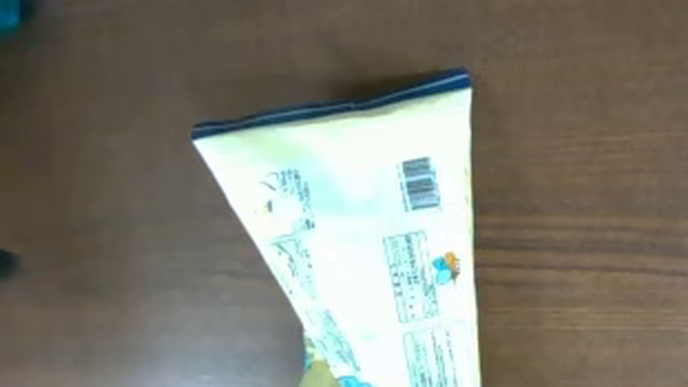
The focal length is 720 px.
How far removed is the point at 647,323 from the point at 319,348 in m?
0.167

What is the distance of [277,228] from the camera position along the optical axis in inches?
14.49

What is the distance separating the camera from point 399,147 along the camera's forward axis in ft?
1.151

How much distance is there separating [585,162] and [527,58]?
5.9cm

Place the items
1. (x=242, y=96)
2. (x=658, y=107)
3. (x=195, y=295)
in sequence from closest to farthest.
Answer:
(x=658, y=107)
(x=242, y=96)
(x=195, y=295)

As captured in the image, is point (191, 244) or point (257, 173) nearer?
point (257, 173)

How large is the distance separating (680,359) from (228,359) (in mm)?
263

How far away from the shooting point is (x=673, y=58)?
31.7cm

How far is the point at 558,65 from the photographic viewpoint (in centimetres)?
34.2

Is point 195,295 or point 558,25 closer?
point 558,25

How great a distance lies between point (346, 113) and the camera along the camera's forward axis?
0.372 metres

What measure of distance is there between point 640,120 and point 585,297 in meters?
0.092

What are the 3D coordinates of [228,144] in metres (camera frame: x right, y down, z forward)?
(-0.055, -0.024, 0.379)

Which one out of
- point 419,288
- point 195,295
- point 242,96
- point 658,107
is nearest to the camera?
point 658,107

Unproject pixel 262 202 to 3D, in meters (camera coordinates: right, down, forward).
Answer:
(-0.039, 0.005, 0.370)

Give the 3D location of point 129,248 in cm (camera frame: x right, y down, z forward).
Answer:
(-12.9, 3.5, 47.5)

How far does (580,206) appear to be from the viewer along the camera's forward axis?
343 mm

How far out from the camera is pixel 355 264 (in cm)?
35.6

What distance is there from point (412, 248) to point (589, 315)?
9.6cm

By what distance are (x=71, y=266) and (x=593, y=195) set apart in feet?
1.102

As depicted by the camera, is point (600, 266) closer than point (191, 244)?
Yes

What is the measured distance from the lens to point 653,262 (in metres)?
0.328

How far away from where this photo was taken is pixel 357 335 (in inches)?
14.15
